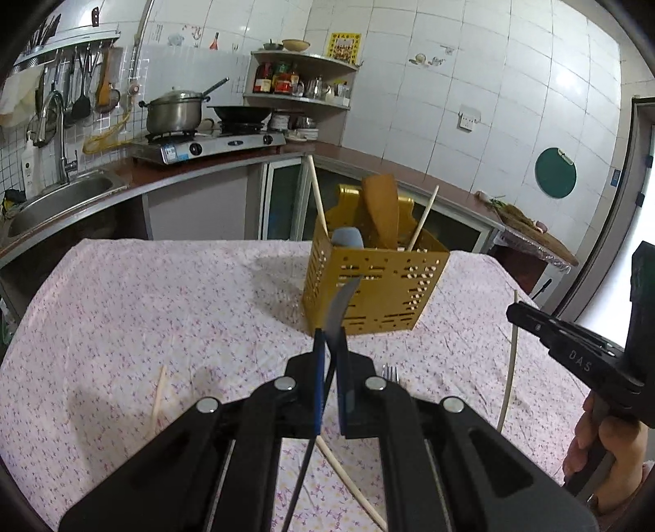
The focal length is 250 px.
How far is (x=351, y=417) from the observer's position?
67mm

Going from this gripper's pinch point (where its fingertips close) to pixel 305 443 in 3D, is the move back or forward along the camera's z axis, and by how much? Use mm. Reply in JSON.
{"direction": "forward", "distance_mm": 60}

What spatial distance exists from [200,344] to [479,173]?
173.2 centimetres

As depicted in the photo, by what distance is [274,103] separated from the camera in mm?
1468

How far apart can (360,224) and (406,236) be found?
7.6 centimetres

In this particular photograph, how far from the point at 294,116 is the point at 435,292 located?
66.95 inches

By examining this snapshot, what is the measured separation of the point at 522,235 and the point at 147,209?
1.627 meters

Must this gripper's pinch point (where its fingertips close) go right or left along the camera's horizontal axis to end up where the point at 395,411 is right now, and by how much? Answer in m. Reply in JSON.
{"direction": "right", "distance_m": 0.020}

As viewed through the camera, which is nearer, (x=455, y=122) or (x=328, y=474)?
(x=328, y=474)

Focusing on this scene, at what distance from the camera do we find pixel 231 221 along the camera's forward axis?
1.136 metres

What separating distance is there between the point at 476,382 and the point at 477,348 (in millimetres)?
69

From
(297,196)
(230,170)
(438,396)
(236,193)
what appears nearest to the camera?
(438,396)

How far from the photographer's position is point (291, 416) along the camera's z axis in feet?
0.223

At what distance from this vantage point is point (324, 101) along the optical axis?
1388 millimetres

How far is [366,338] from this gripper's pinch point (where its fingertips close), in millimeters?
199

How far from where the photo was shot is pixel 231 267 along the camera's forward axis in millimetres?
375

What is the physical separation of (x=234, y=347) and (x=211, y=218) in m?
0.903

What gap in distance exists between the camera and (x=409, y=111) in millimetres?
1384

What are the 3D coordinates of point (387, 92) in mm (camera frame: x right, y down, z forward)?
(405, -1207, 1384)

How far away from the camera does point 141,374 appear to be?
0.644 ft

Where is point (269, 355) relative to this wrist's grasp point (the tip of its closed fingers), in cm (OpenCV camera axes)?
(-6.5, 6.2, 13.4)

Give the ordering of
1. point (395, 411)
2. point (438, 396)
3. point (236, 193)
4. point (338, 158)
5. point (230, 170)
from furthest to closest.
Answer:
point (338, 158) > point (236, 193) > point (230, 170) > point (438, 396) > point (395, 411)

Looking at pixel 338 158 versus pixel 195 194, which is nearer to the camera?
pixel 195 194

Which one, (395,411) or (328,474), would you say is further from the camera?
(328,474)

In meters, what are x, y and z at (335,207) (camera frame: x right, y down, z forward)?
(0.009, -0.071, 0.288)

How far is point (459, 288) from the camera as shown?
449mm

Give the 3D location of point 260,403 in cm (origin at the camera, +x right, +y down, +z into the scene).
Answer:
(-2.0, 4.1, 6.7)
